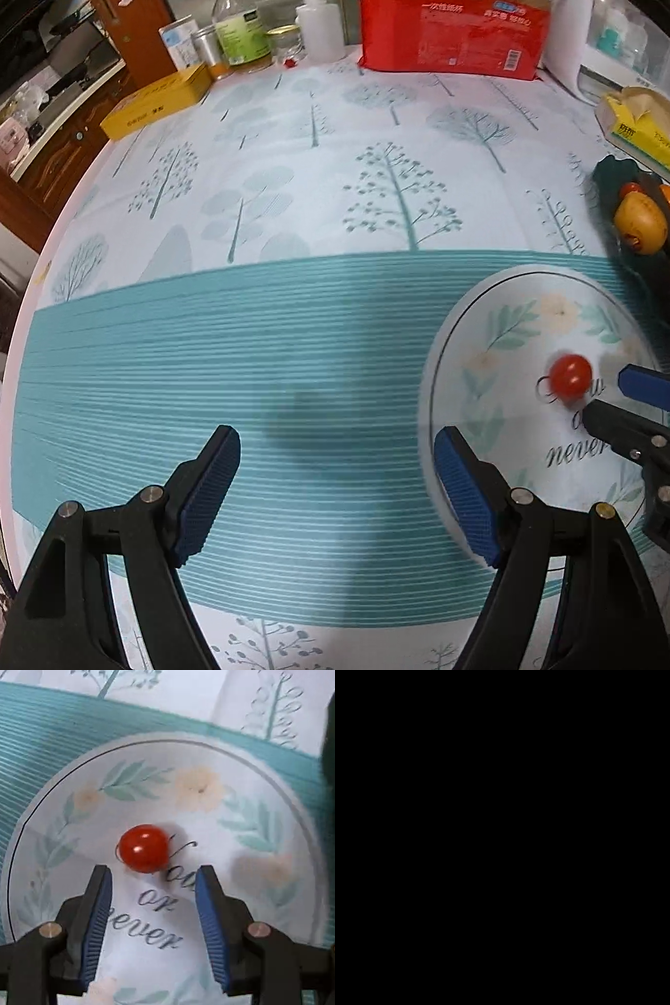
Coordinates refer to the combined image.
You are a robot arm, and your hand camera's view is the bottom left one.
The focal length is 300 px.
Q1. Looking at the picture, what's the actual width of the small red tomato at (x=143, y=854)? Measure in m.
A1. 0.028 meters

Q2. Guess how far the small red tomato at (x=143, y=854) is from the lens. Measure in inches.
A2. 5.8 inches

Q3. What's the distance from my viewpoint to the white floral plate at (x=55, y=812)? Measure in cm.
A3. 18.7 centimeters

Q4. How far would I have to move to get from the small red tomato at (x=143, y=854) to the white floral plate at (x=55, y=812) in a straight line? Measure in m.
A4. 0.074 meters

